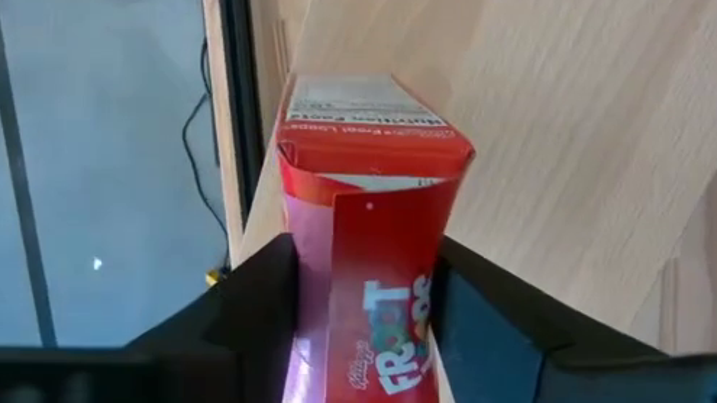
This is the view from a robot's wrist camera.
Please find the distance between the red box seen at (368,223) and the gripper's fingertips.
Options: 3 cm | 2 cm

3 cm

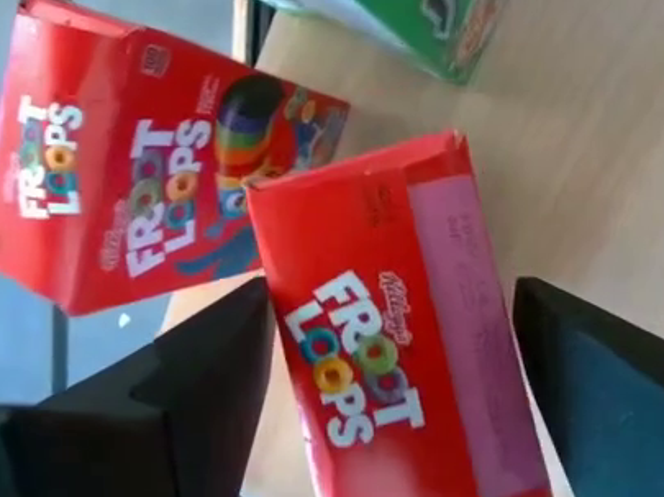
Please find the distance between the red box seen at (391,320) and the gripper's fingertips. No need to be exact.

2 cm.

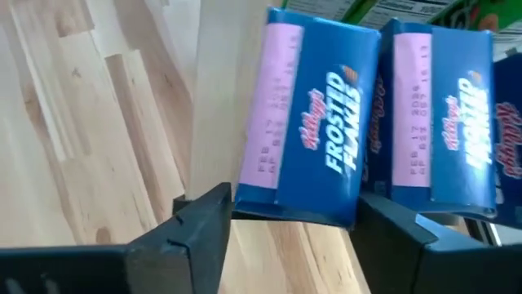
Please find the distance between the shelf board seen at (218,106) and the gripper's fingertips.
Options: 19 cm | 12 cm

12 cm

